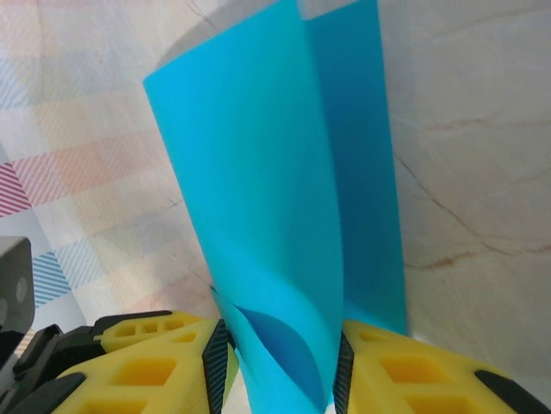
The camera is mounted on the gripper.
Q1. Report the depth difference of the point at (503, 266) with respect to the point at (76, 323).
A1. -22.9 inches

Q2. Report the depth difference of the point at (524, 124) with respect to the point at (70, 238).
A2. -14.1 inches

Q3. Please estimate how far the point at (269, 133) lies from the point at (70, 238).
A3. 16.6 inches

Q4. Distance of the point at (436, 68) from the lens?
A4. 2.5 inches

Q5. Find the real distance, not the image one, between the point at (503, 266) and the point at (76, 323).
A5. 29.6 inches

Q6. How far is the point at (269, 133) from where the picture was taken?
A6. 3.1 inches

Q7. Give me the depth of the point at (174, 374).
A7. 2.4 inches

